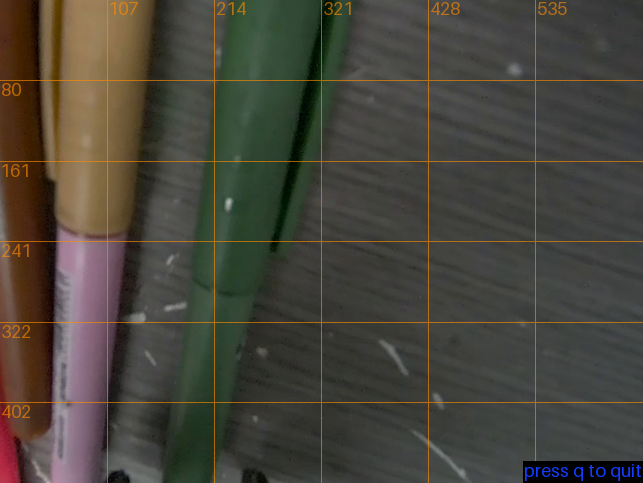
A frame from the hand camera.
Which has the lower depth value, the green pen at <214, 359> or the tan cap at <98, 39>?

The tan cap.

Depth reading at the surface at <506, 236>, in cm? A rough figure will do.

Around 9 cm.

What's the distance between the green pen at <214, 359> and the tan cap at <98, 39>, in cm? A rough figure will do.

Around 5 cm.

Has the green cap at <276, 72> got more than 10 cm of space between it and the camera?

No.

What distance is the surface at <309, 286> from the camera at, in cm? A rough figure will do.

Around 9 cm.

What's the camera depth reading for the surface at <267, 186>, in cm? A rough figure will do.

Around 7 cm.

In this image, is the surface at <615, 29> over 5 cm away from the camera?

Yes.

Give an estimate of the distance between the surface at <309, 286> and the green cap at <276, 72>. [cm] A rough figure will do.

Around 4 cm.

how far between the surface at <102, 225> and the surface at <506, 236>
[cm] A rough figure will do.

Around 7 cm.

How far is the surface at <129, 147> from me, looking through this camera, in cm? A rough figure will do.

Around 6 cm.

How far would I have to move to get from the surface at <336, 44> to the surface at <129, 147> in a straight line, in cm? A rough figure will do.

Around 3 cm.

